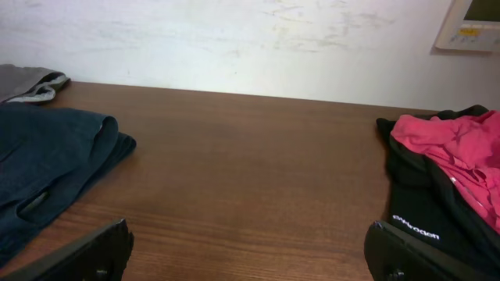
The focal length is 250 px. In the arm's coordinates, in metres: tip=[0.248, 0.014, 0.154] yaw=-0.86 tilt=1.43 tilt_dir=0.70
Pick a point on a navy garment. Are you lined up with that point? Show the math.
Navy garment: pixel (65, 144)
Where the gripper would land if it went straight down: below the image
Offset right in the image ≈ -0.257 m
Offset up in the image ≈ 0.237 m
Image right, in the arm's axes = (cos(yaw), sin(yaw)) = (cos(-0.86), sin(-0.86)) = (0.652, -0.758)
Image up, in the arm's axes = (-sin(yaw), cos(yaw)) = (0.758, 0.652)
Move = offset right × image right + offset up × image up = -0.257 × (0.652, -0.758) + 0.237 × (0.758, 0.652) = (0.012, 0.349) m
New position = tip + move = (0.248, 0.014) + (0.012, 0.349) = (0.260, 0.363) m
Length of the move = √(0.012² + 0.349²) = 0.349 m
Lined up (within 0.02 m)? 0.349 ≥ 0.02, so no
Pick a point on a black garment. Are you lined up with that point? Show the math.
Black garment: pixel (430, 214)
Where the gripper would land if it went straight down: below the image
Offset right in the image ≈ 0.238 m
Offset up in the image ≈ 0.157 m
Image right, in the arm's axes = (cos(yaw), sin(yaw)) = (cos(-0.86), sin(-0.86)) = (0.652, -0.758)
Image up, in the arm's axes = (-sin(yaw), cos(yaw)) = (0.758, 0.652)
Move = offset right × image right + offset up × image up = 0.238 × (0.652, -0.758) + 0.157 × (0.758, 0.652) = (0.274, -0.078) m
New position = tip + move = (0.248, 0.014) + (0.274, -0.078) = (0.522, -0.064) m
Length of the move = √(0.274² + (-0.078)²) = 0.285 m
Lined up (within 0.02 m)? 0.285 ≥ 0.02, so no
